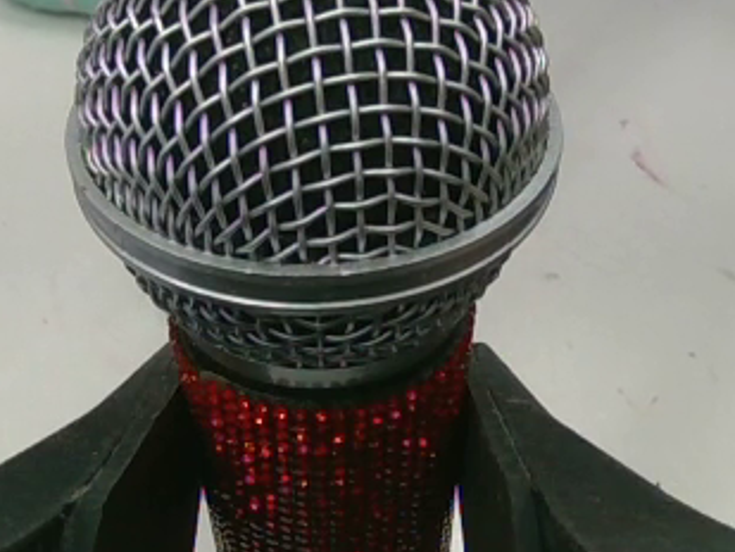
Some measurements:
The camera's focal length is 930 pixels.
Q: does point column 158, row 205 sit closer to the lens than point column 600, row 241 does
Reply YES or NO.
A: YES
Q: Distance of point column 289, row 522 from the lens? Tell me briefly.
A: I'd say 0.122 metres.
Q: Is point column 526, row 498 out past 0.06 metres from the camera? Reply YES or NO.
A: YES
Q: Verify: point column 124, row 305 has smaller depth from the camera than point column 291, row 367. Reply YES or NO.
A: NO
Q: From this vantage point, how far off is point column 227, row 148? Tell me briefly.
A: 0.085 metres.
Q: For the log: distance between point column 600, row 241 and point column 291, row 367? Tell me briefly.
A: Straight line: 0.416 metres.
